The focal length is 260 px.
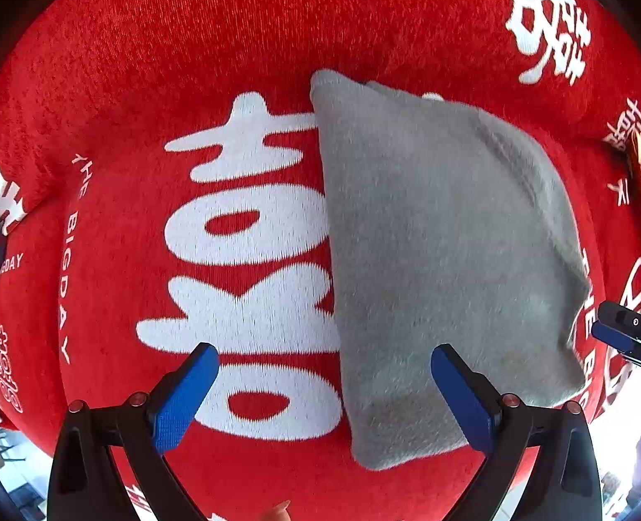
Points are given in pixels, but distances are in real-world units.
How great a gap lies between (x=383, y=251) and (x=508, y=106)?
285mm

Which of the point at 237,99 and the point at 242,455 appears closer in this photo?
the point at 242,455

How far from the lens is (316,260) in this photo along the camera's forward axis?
18.4 centimetres

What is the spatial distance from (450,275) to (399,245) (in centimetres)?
3.7

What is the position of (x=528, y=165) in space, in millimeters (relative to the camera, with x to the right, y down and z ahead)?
(175, -83, 153)

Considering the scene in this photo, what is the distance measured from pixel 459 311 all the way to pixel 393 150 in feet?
0.363

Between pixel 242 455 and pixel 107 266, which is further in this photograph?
pixel 107 266

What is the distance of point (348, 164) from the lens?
0.508ft

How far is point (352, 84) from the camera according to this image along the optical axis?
179 millimetres

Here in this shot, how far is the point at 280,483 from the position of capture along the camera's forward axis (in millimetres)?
145

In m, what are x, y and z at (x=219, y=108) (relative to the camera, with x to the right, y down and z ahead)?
(-0.104, -0.157, 0.216)

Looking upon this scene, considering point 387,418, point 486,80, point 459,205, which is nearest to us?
point 387,418

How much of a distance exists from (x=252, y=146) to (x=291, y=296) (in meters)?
0.142

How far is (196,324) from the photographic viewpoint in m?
0.175

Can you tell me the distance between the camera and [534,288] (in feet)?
0.429

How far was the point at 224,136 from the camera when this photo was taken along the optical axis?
0.723ft

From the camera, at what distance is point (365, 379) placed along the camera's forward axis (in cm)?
12.5
